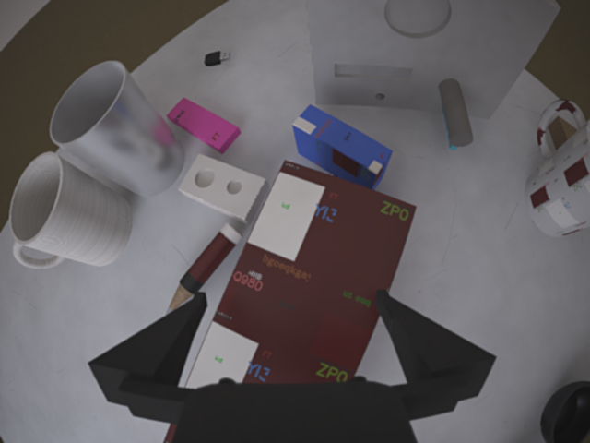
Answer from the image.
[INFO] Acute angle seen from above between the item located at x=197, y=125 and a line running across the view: 37 degrees
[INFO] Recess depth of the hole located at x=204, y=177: 0.2 inches
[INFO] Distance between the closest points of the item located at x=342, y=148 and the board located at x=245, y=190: 1.6 inches
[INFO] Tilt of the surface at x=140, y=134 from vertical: 2 degrees
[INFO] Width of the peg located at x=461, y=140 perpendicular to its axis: 0.8 inches
